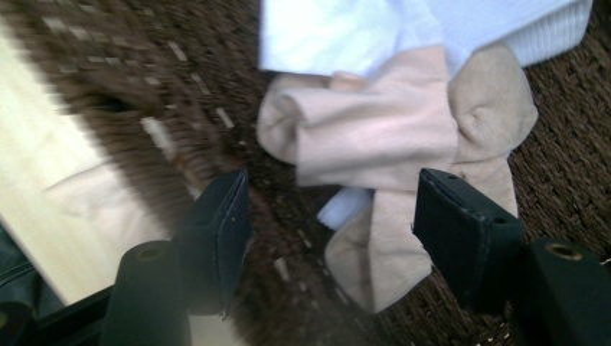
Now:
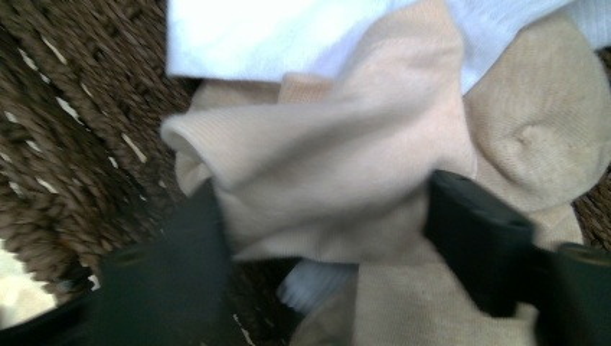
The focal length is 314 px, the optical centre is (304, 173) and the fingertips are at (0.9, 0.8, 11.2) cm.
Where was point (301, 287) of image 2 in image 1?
[335, 212]
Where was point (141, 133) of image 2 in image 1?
[231, 107]
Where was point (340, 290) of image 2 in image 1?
[361, 212]
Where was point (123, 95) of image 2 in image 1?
[222, 82]
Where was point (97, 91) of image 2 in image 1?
[205, 78]
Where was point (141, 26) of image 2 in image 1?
[238, 38]
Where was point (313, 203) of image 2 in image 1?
[350, 146]
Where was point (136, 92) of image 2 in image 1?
[232, 80]
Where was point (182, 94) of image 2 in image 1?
[262, 83]
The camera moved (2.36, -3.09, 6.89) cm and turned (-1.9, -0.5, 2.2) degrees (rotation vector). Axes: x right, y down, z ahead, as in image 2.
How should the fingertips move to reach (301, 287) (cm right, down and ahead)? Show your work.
Same point in image 1: (335, 212)
Lens distortion: small
With the camera's turn undone = (335, 212) rotated by (1.9, 0.5, -2.2) degrees = (339, 200)
Disparity in y = 200 - 287 = -87 px
Pixels from centre = 200 - 173 = 27 px
Depth = (focal length * move down - pixels from centre * move ahead) / disparity = (314 * (-3.09) - 27 * 6.89) / (-87) = (-970.26 - 186.03) / (-87) = -1156.29 / (-87) = 13.3 cm
Right of the camera = (x - centre x) * depth / focal length = (301 - 304) * 13.3 / 314 = -0.1 cm
Down from the camera = (y - centre y) * depth / focal length = (287 - 173) * 13.3 / 314 = 4.8 cm
From the fingertips = (right, down, depth) - fingertips = (-0.1, 4.8, 13.3) - (0.9, 0.8, 11.2) = (-1.0, 4.0, 2.1) cm
Between the fingers? no
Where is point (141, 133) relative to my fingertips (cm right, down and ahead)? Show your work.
Same point in image 1: (231, 107)
Lens distortion: small
With the camera's turn undone = (231, 107) rotated by (1.9, 0.5, -2.2) degrees = (231, 99)
Disparity in x = 231 - 141 = 90 px
Pixels from centre = 231 - 304 = -73 px
Depth = (focal length * move right - pixels from centre * move ahead) / disparity = (314 * 2.36 - (-73) * 6.89) / 90 = (741.04 - (-502.97)) / 90 = 1244.01 / 90 = 13.8 cm
Right of the camera = (x - centre x) * depth / focal length = (141 - 304) * 13.8 / 314 = -7.2 cm
Down from the camera = (y - centre y) * depth / focal length = (133 - 173) * 13.8 / 314 = -1.8 cm
From the fingertips = (right, down, depth) - fingertips = (-7.2, -1.8, 13.8) - (0.9, 0.8, 11.2) = (-8.1, -2.6, 2.6) cm
Between the fingers? no
